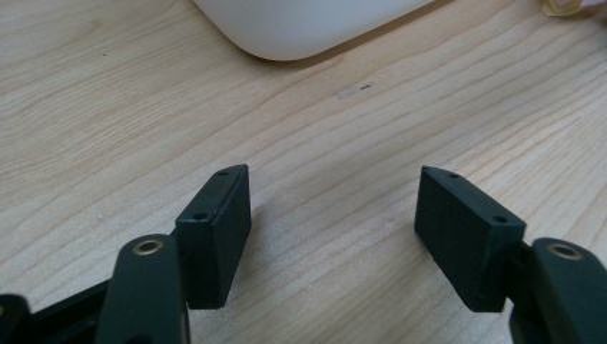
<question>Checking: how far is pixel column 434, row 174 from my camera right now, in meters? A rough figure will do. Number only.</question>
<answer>0.09</answer>
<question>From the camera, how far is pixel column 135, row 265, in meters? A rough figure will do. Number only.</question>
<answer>0.06</answer>
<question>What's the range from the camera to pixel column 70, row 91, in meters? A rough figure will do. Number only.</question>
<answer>0.14</answer>
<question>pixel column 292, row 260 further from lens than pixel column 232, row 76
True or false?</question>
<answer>False.</answer>
